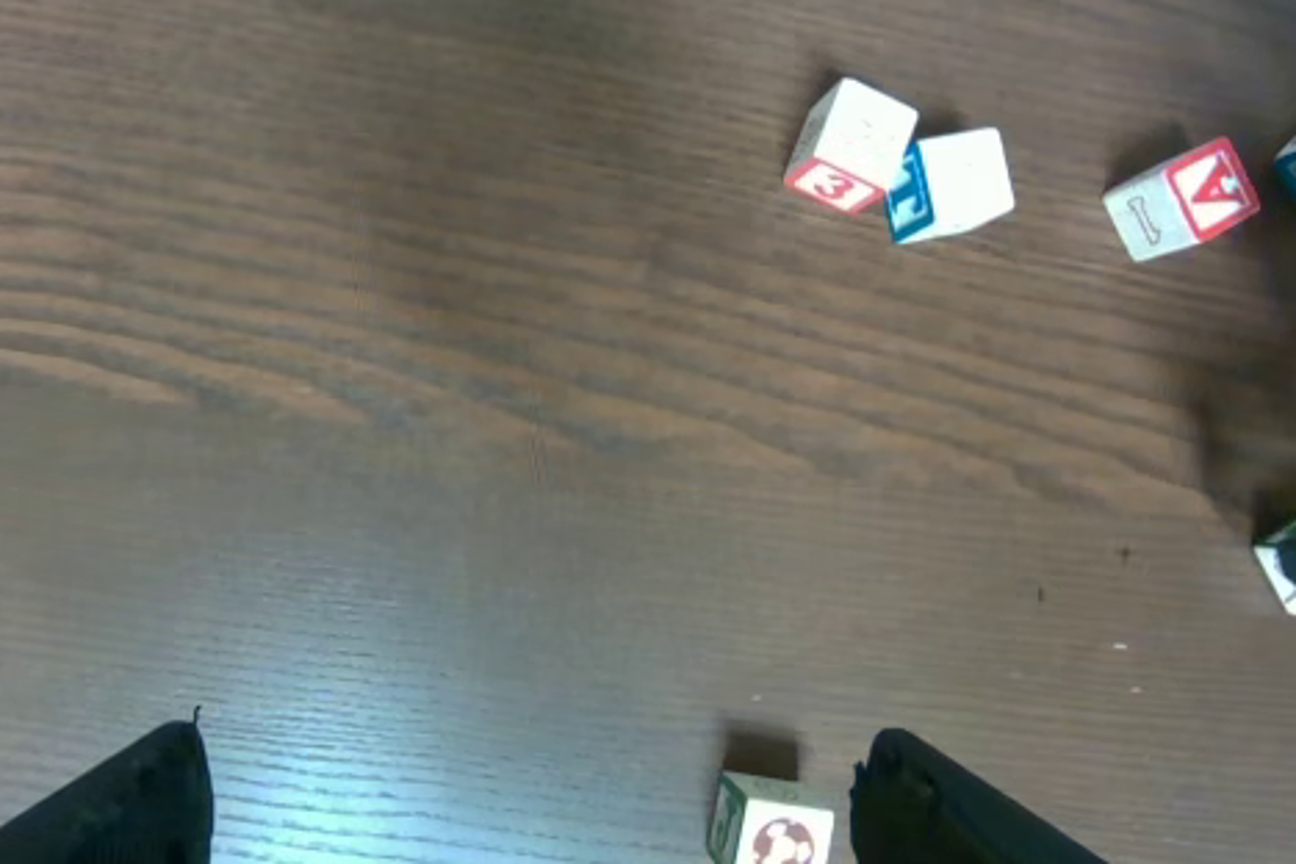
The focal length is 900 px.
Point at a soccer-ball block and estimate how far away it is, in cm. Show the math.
Pixel: (771, 826)
Edges: (713, 826), (828, 846)
Apparent size = √((828 - 713)² + (846 - 826)²) = 117 px
Actual size ≈ 3.8 cm
Distance from the camera = focal length × actual size / apparent size = 900 × 3.8 / 117 = 29.2 cm
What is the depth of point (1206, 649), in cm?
34.3
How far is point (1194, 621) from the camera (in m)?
0.343
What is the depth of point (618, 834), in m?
0.316
